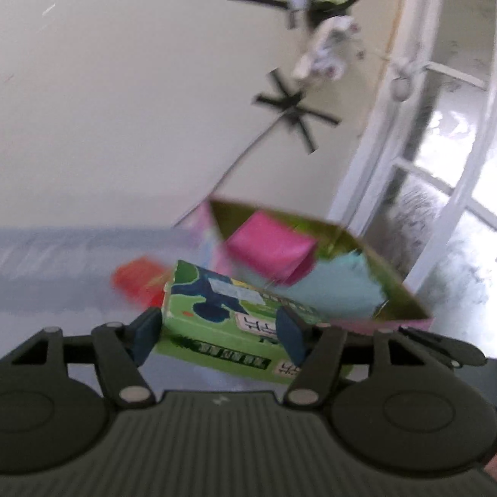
Camera distance of the bright pink block at (272, 245)?
=> approximately 0.321 m
What is the length of the bright pink block at (272, 245) at its widest or tallest, whichever is longer?
=> approximately 0.098 m
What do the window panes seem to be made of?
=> Glass
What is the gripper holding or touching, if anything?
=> It appears to be gripping a green box with printed lettering.
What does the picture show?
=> A black gripper is around a green printed box on a pale surface, with an open box of pink and pale blue items behind it and a white-framed window to the right.
